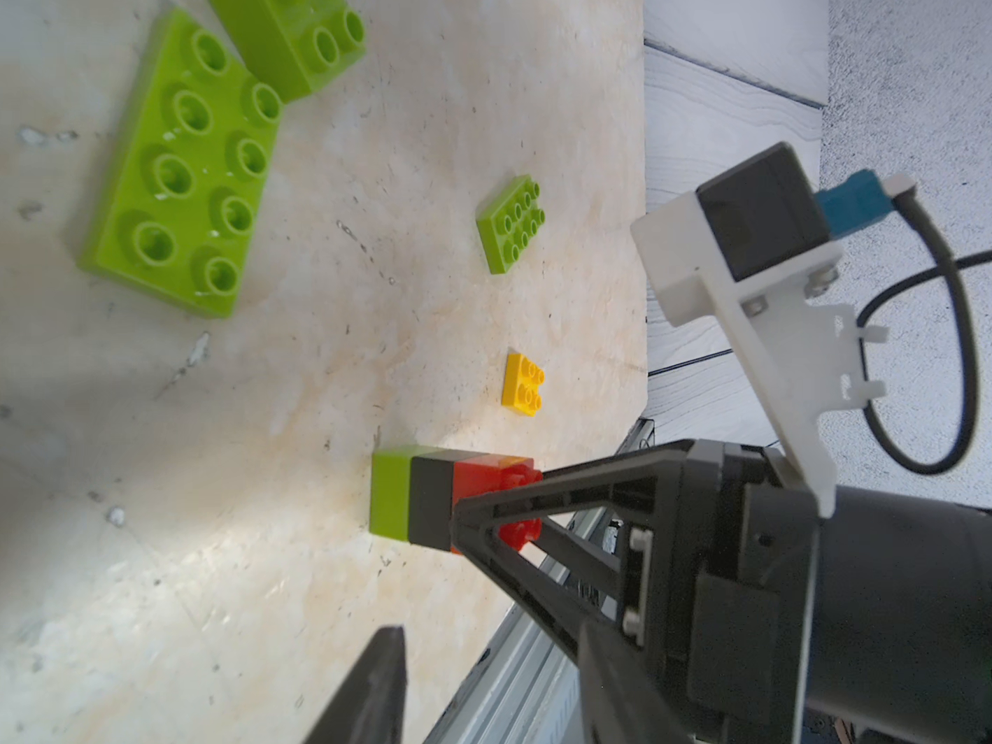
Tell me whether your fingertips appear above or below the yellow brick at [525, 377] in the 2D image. The fingertips appear below the yellow brick at [525, 377] in the 2D image.
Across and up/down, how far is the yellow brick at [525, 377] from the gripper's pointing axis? To line the gripper up with the yellow brick at [525, 377] in its own frame, it should move 1.0 inches right and 1.8 inches down.
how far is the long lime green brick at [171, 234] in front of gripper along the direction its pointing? Close to 1.9 inches.
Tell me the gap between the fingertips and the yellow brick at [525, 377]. approx 8.1 inches
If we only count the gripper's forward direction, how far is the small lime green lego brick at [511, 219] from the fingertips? 8.3 inches in the pointing direction.
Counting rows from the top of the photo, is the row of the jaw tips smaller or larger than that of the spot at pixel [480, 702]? The row number is smaller for the jaw tips.
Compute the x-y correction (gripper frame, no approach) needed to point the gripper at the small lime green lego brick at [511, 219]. Move the gripper 0.6 inches right and 1.6 inches up.
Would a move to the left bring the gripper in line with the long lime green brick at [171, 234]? Yes.
